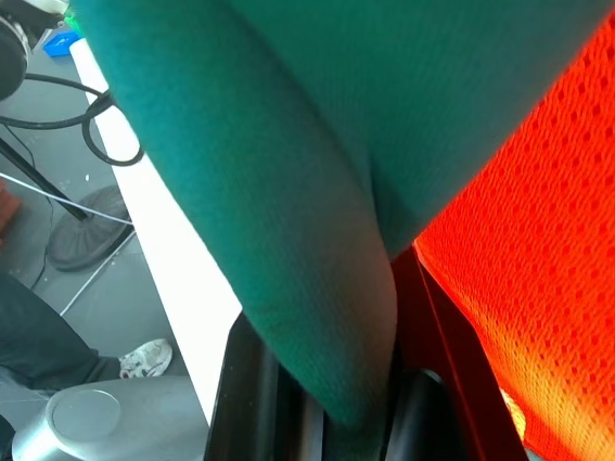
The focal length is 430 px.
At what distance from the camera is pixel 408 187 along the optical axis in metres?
0.062

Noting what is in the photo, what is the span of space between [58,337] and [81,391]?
0.553 metres

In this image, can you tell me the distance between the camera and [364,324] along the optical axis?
0.057 m

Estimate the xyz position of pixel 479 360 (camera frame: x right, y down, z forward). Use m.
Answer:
(0.024, 0.018, 0.060)

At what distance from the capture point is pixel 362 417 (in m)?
0.061

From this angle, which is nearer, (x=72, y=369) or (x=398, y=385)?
(x=398, y=385)

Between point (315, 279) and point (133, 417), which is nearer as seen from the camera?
point (315, 279)

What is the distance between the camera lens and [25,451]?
1.109ft

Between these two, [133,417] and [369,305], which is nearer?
[369,305]

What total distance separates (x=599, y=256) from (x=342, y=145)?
114 mm

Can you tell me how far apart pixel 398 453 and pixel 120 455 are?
369 millimetres

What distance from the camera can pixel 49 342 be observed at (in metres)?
0.814

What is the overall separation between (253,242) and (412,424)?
0.033 metres

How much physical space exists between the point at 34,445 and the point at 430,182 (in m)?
0.399

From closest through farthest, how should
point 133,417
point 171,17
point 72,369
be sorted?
1. point 171,17
2. point 133,417
3. point 72,369

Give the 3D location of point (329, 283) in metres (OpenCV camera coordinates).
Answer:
(0.003, 0.007, 0.053)

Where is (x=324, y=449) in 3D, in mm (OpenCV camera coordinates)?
(3, 33, 64)

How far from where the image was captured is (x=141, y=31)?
0.046m

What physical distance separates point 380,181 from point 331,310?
0.063 feet

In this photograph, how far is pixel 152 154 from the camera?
5.3 cm

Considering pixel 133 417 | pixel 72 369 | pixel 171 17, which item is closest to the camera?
pixel 171 17

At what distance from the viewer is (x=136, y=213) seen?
36.2 centimetres

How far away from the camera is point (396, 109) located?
2.18 inches
